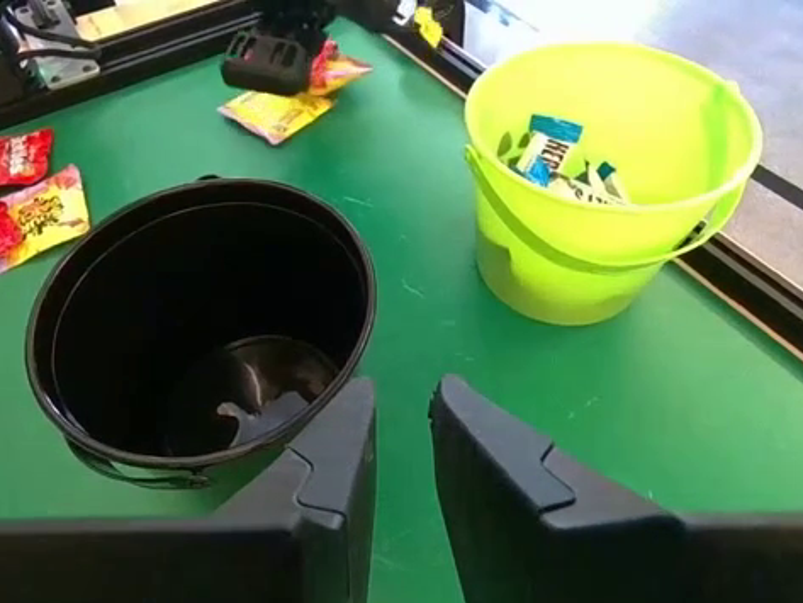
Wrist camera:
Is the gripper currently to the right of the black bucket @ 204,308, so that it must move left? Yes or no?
Yes.

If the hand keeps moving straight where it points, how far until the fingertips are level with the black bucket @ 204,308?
About 0.202 m.

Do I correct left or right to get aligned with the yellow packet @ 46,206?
Left.

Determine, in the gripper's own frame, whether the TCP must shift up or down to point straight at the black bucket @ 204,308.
Down.

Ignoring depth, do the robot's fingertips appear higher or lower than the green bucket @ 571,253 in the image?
Lower.

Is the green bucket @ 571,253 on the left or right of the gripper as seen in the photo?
Right.

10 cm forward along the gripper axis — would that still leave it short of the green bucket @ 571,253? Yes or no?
Yes.

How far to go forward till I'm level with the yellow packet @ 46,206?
About 0.331 m.

